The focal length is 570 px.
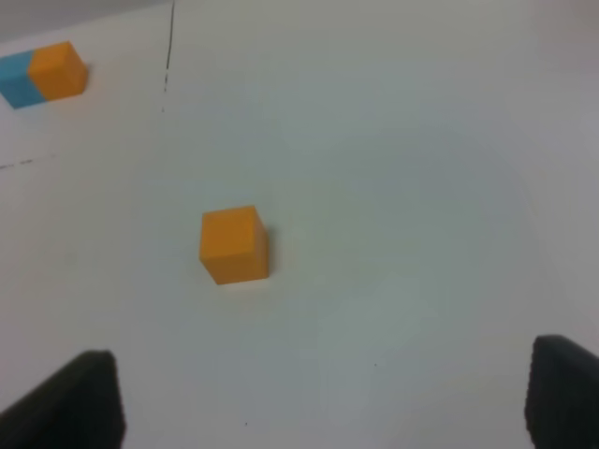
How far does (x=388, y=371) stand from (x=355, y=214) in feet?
0.37

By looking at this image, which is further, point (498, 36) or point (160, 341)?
point (498, 36)

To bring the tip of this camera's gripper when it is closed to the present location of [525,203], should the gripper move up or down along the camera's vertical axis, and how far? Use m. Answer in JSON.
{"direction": "up", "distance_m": 0.044}

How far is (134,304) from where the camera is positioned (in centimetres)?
37.4

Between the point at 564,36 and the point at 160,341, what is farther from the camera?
the point at 564,36

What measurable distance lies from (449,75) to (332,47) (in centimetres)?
10.8

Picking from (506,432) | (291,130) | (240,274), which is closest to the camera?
(506,432)

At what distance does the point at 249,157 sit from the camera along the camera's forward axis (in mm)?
438

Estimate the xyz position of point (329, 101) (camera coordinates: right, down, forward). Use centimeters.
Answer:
(2.3, -10.0, 46.1)

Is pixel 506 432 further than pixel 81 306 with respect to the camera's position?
No

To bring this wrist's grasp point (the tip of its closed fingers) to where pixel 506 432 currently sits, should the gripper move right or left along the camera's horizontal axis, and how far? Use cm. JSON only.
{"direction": "right", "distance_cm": 10.1}

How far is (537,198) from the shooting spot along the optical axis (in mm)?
373

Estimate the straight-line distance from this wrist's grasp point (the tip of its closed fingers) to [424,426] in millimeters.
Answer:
204

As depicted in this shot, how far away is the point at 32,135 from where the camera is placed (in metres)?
0.49

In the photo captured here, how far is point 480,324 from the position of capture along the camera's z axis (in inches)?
12.89

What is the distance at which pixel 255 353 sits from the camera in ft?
1.11

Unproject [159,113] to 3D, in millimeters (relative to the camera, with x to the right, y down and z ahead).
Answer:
(-121, -95, 487)

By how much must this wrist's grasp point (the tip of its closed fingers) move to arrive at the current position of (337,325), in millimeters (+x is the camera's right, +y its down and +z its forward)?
(19, 30, 221)

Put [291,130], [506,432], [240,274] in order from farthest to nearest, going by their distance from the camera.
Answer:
[291,130], [240,274], [506,432]

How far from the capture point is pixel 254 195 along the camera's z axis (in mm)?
415

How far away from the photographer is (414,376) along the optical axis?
0.32 meters

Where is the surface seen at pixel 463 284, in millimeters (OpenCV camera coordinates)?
(97, 36, 344)

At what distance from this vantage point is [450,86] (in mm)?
450

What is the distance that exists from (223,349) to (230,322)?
0.059 ft

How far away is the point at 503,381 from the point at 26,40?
0.56 metres

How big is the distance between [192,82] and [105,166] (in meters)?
0.11

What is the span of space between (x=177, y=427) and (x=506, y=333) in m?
0.19
